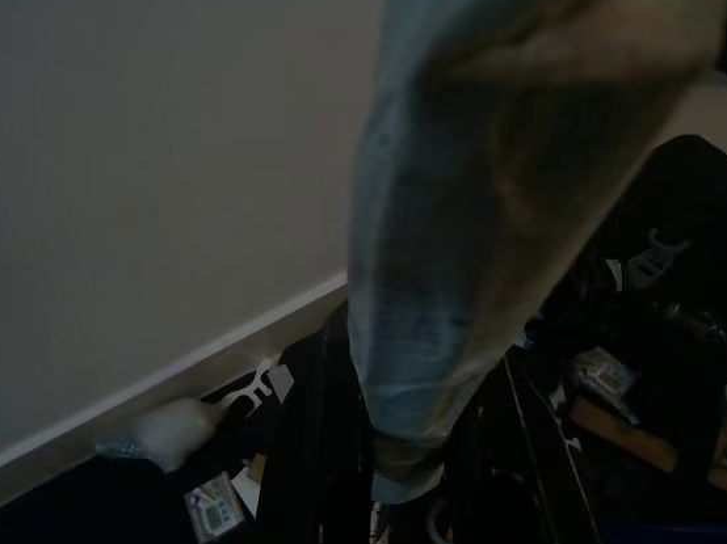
deeper of the spot at pixel (x=171, y=147) and the pale grip located at (x=474, y=207) = The spot at pixel (x=171, y=147)
deeper of the spot at pixel (x=265, y=227) and the spot at pixel (x=242, y=0) = The spot at pixel (x=265, y=227)
deeper of the spot at pixel (x=223, y=130) and the spot at pixel (x=718, y=443) = The spot at pixel (x=718, y=443)
viewer distance to the spot at pixel (x=236, y=106) = 351 mm
camera depth of the spot at pixel (x=135, y=235) = 385 mm
distance the pale grip located at (x=474, y=207) to the spot at pixel (x=265, y=227) = 409 mm
